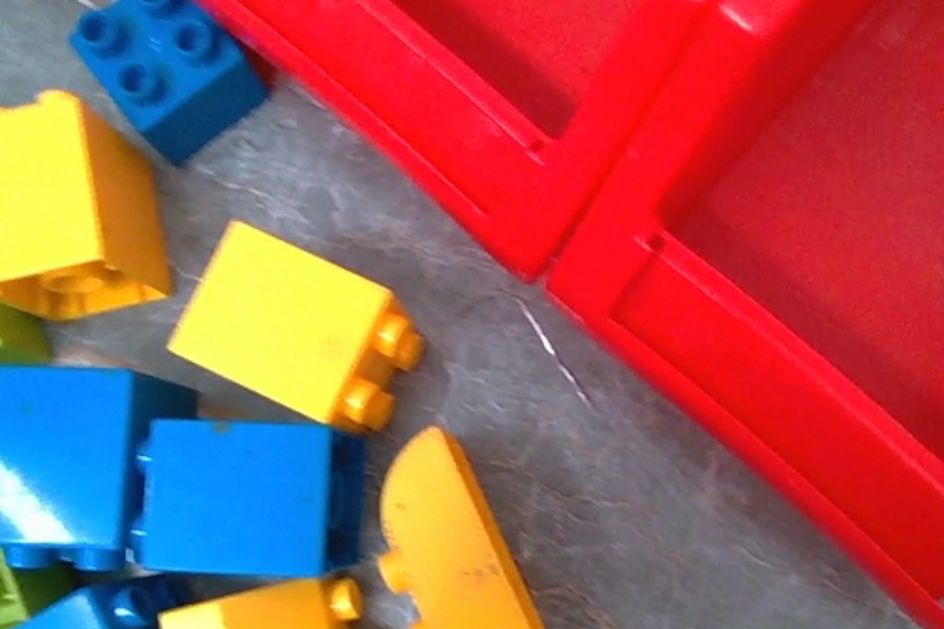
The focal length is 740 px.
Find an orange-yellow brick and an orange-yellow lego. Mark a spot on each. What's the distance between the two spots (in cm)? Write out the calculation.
Orange-yellow brick: at (57, 233), depth ~ 15.8 cm
Orange-yellow lego: at (449, 558), depth ~ 15.1 cm
Offset across the image ~ 11.1 cm
Depth offset = 15.8 - 15.1 = 0.7 cm
Straight-line distance = sqrt(offset across the image**2 + depth offset**2) = sqrt(11.1**2 + 0.7**2) = 11.1 cm
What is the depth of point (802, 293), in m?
0.182
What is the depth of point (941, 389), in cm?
17.9
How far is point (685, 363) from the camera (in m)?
0.145
